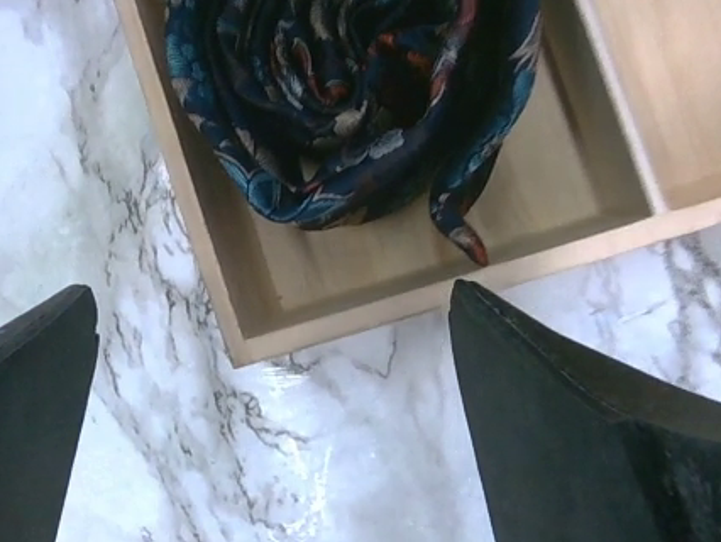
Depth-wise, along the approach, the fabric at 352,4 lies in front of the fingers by 7.3 centimetres.
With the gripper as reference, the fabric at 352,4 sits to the right.
